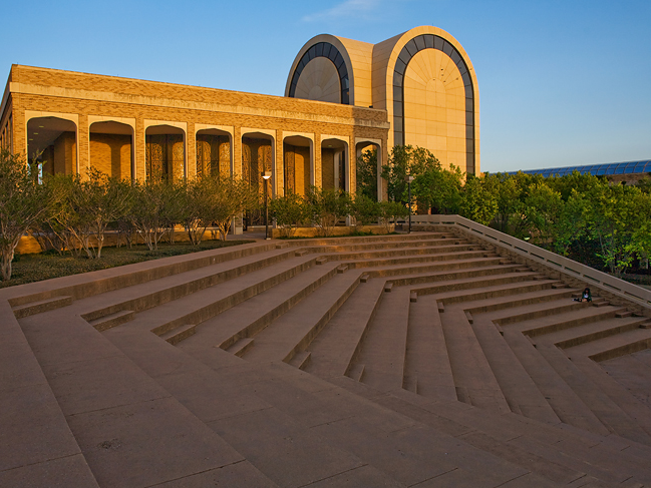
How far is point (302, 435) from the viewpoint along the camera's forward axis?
129 inches

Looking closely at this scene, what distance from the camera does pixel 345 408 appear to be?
4.14 m

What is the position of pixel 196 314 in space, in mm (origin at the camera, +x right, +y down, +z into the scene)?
(-1943, 1054, 7158)

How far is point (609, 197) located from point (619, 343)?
502 inches

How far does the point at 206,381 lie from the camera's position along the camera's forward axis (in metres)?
4.42

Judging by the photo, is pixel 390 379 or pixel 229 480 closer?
pixel 229 480

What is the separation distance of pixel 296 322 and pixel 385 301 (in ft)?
15.5

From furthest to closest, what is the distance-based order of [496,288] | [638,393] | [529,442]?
[496,288] → [638,393] → [529,442]

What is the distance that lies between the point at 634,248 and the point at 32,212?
2297cm

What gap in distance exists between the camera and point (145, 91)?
23.5 m

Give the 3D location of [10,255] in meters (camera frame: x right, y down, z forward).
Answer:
(-6.19, 0.22, 9.29)

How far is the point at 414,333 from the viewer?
32.5ft

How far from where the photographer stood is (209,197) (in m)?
17.9

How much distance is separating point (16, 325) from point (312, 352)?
3.82 m

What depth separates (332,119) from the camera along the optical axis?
2996 centimetres

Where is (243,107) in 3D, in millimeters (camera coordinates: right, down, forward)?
(-4578, -7588, 26584)

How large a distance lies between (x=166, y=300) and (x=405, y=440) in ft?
18.9

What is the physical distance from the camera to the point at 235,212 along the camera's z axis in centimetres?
1935

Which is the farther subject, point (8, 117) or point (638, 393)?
point (8, 117)

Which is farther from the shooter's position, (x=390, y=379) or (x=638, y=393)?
(x=638, y=393)

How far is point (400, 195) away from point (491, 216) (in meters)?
6.47

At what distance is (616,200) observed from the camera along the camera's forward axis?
22789mm

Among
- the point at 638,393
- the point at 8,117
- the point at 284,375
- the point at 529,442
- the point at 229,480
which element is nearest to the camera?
the point at 229,480
